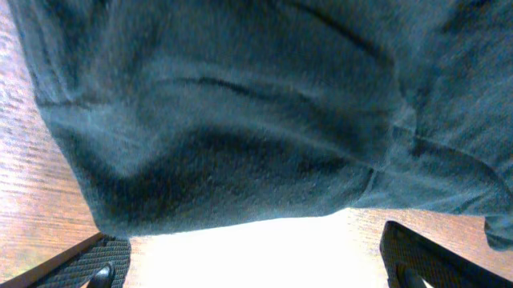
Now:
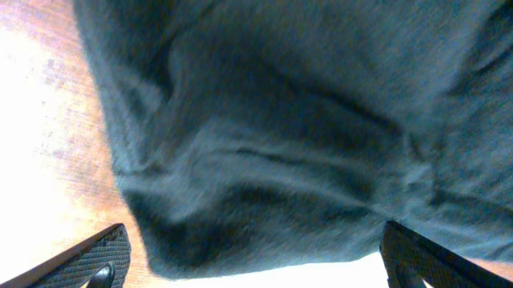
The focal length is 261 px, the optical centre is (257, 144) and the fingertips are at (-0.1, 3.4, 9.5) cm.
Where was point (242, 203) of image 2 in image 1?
[206, 150]
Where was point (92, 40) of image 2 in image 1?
out of view
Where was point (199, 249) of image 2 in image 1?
[154, 202]
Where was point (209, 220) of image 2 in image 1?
[166, 170]
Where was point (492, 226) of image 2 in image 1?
[465, 178]
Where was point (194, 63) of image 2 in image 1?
out of view
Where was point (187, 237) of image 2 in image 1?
[139, 189]
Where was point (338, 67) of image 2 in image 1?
out of view
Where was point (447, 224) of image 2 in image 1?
[424, 176]
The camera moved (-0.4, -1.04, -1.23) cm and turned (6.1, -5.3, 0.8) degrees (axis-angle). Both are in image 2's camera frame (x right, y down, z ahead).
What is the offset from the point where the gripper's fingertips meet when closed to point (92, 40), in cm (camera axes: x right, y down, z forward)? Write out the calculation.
Match in image 1: out of view, so can't triangulate
Estimated depth: about 7.7 cm
Right of the camera = (x - centre x) * depth / focal length = (92 - 257) * 7.7 / 261 = -4.9 cm
Down from the camera = (y - centre y) * depth / focal length = (40 - 144) * 7.7 / 261 = -3.1 cm
Offset = (right, down, depth) - fingertips = (-4.9, -3.1, 7.7) - (-0.1, 3.4, 9.5) = (-4.8, -6.5, -1.8) cm
Would closing now pinch that exact spot? no
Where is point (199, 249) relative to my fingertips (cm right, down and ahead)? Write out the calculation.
Match in image 1: (154, 202)
Lens distortion: small
Corrected for the turn = (154, 202) rotated by (-6.1, 5.3, -0.8) degrees = (179, 231)
Shift in x = 179 - 199 = -20 px
Pixels from centre = 179 - 257 = -78 px
Depth = (focal length * move right - pixels from centre * move ahead) / shift = (261 * (-0.4) - (-78) * (-1.23)) / (-20) = (-104.4 - 95.94) / (-20) = -200.34 / (-20) = 10.0 cm
Right of the camera = (x - centre x) * depth / focal length = (199 - 257) * 10.0 / 261 = -2.2 cm
Down from the camera = (y - centre y) * depth / focal length = (249 - 144) * 10.0 / 261 = 4.0 cm
Offset = (right, down, depth) - fingertips = (-2.2, 4.0, 10.0) - (-0.1, 3.4, 9.5) = (-2.1, 0.6, 0.5) cm
Would closing now pinch that exact spot? maybe
